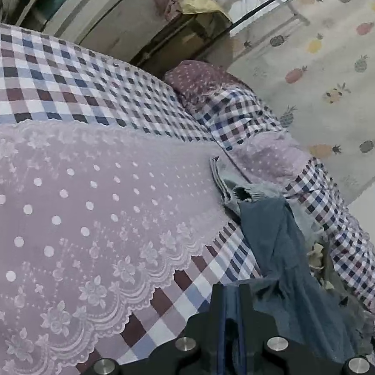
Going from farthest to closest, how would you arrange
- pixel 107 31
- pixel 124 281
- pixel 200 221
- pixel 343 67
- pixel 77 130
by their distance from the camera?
pixel 343 67 > pixel 107 31 > pixel 200 221 > pixel 77 130 > pixel 124 281

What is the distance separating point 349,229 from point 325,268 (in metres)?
0.29

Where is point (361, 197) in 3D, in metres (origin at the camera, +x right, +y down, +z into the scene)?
(0.955, 0.027, 1.225)

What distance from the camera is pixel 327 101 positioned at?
4.156ft

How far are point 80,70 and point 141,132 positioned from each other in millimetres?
178

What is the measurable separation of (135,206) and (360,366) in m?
0.27

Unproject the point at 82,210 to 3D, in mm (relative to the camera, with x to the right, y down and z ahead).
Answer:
(-101, 20, 240)

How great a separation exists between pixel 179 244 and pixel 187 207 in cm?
9.9

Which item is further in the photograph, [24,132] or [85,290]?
[24,132]

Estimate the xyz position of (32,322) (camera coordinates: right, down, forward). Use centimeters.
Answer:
(-12.4, 9.5, 15.6)

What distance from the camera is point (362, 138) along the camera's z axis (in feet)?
3.96

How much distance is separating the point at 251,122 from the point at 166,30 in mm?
694

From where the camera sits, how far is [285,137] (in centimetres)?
104.2

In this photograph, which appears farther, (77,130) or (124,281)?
(77,130)

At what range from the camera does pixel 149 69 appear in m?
1.31

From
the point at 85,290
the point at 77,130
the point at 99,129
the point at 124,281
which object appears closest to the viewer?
the point at 85,290

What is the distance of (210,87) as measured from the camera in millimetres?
935

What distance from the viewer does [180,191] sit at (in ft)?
1.48

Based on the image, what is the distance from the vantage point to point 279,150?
918 mm

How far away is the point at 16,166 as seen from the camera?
8.48 inches

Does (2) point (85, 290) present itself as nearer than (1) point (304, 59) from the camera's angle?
Yes

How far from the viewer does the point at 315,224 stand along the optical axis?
73.7 centimetres

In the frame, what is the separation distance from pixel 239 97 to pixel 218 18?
64.7 cm
